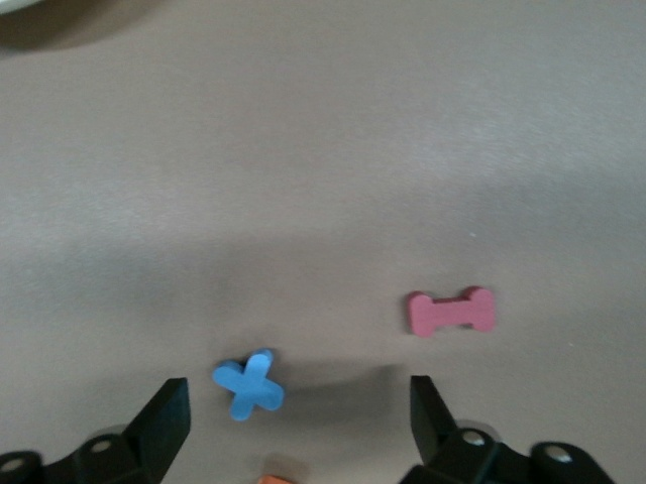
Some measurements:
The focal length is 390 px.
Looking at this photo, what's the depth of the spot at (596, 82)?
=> Around 152 millimetres
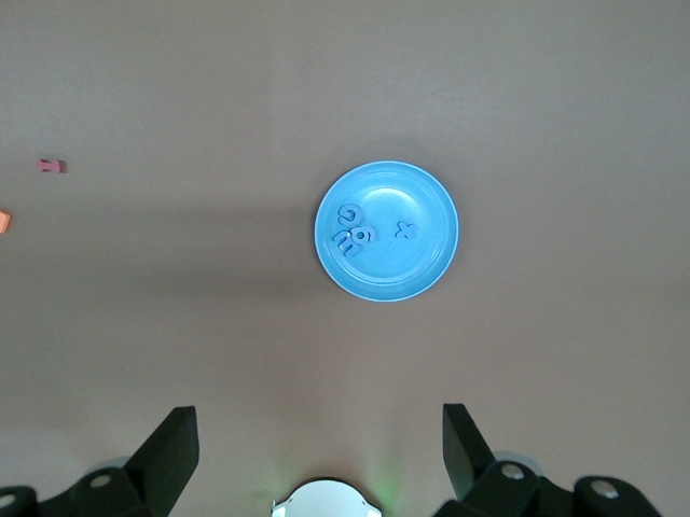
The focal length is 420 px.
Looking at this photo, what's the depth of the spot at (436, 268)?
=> Around 593 millimetres
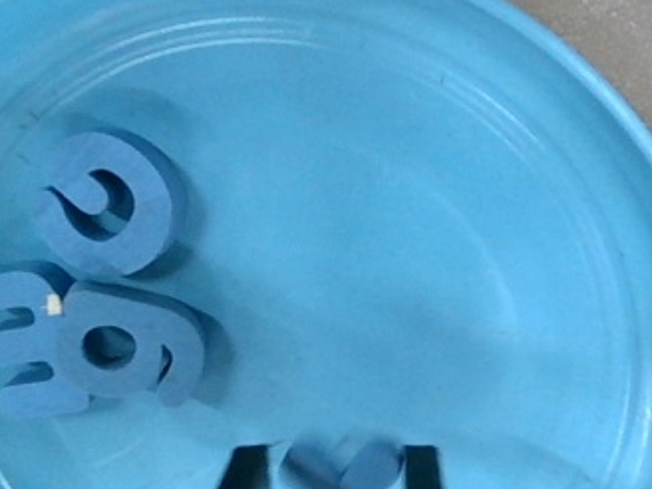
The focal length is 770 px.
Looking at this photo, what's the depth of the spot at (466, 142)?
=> Around 159 millimetres
